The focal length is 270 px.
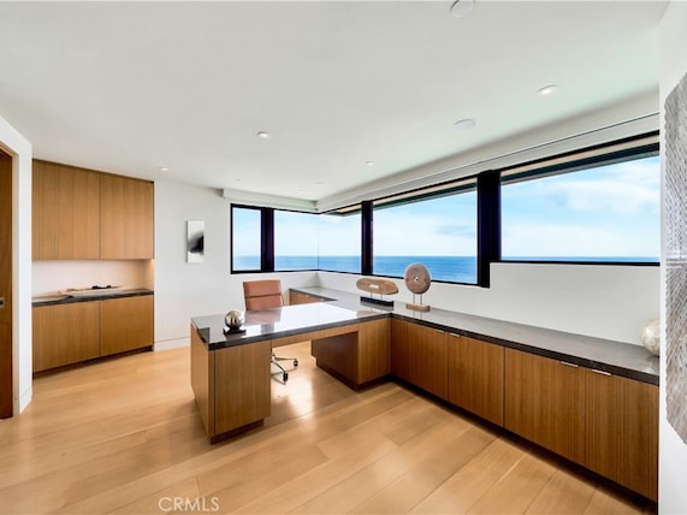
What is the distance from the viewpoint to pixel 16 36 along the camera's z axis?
115 centimetres

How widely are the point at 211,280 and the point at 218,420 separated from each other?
277 cm

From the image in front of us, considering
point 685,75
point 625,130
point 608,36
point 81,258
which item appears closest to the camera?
point 685,75

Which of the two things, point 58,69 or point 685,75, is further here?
point 58,69

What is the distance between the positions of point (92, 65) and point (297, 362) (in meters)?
3.20

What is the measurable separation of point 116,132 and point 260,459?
109 inches

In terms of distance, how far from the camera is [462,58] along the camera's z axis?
1.45 meters

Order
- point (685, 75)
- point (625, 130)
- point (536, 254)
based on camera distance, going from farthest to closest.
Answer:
point (536, 254) → point (625, 130) → point (685, 75)

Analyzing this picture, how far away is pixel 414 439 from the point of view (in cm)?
202

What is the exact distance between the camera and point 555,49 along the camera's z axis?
55.6 inches

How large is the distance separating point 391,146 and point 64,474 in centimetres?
342

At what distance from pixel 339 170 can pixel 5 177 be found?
10.0 ft

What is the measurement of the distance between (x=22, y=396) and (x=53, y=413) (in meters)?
0.32

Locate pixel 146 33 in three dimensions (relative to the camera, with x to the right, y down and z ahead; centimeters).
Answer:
(-90, -102, 117)

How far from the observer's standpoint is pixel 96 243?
10.6ft

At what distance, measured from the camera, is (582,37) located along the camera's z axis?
1.34 meters

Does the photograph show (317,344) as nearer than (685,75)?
No

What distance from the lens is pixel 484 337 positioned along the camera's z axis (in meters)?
2.18

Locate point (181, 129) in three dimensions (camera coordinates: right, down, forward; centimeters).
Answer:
(-134, -105, 214)

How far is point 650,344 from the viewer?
70.5 inches

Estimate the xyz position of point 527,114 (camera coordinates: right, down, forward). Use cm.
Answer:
(134, -105, 208)

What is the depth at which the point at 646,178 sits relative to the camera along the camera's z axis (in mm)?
2038

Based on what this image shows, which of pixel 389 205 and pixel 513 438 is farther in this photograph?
pixel 389 205
